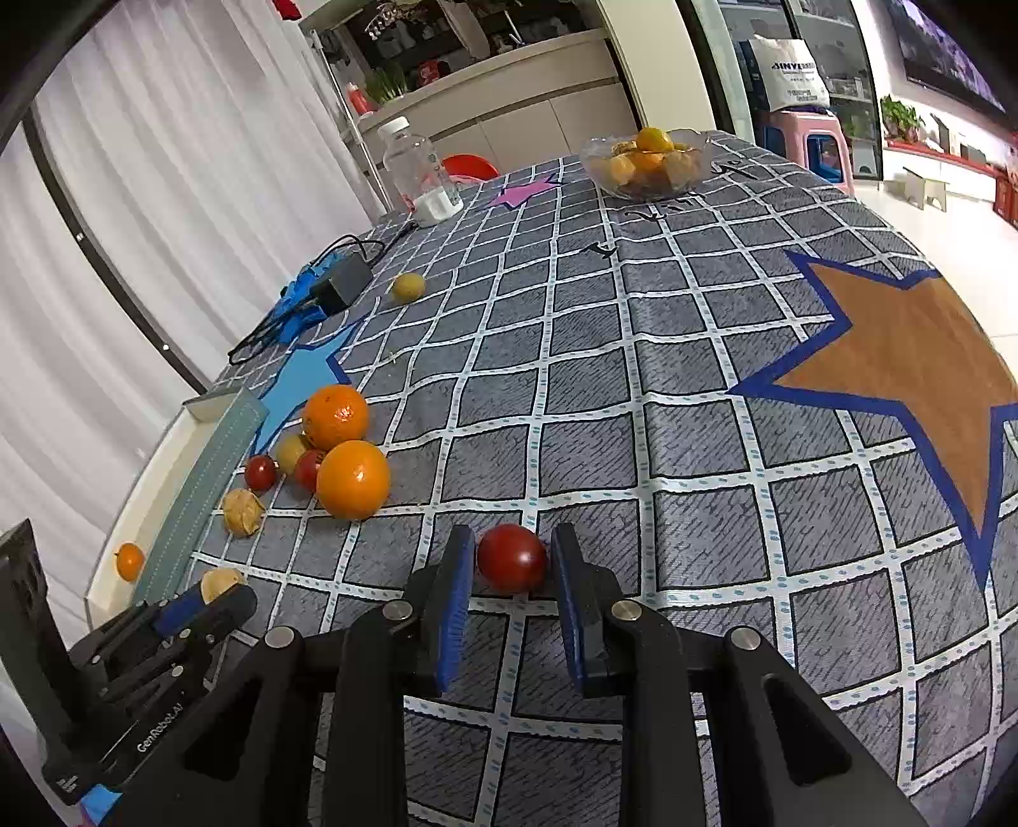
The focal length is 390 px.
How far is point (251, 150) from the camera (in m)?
0.81
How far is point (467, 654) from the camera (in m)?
0.11
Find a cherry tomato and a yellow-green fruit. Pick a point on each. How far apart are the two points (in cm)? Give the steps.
Cherry tomato: at (510, 552), depth ≈ 11.2 cm
Yellow-green fruit: at (408, 288), depth ≈ 29.4 cm
Offset in the image plane ≈ 17.4 cm
Depth offset = 29.4 - 11.2 = 18.2 cm
Distance = sqrt(offset in the image plane^2 + depth offset^2) = sqrt(17.4^2 + 18.2^2) = 25.2 cm
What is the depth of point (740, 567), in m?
0.10
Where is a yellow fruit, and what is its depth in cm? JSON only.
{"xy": [652, 138], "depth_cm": 26.5}
